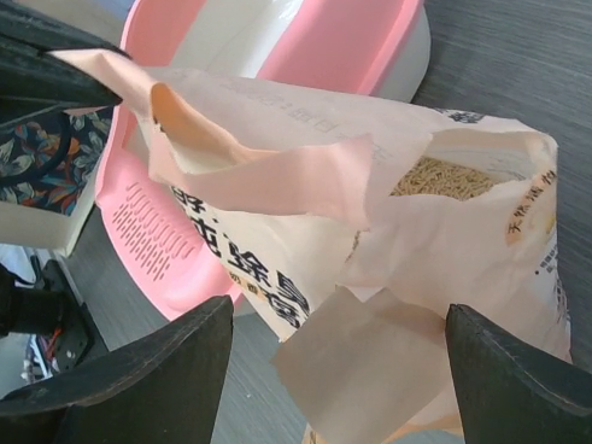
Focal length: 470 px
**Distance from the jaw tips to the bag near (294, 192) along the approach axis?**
Roughly 0.7 cm

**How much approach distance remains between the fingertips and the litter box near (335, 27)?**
Roughly 23.2 cm

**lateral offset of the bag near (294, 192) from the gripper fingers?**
1.0 cm left

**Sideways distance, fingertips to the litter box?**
0.5 cm left

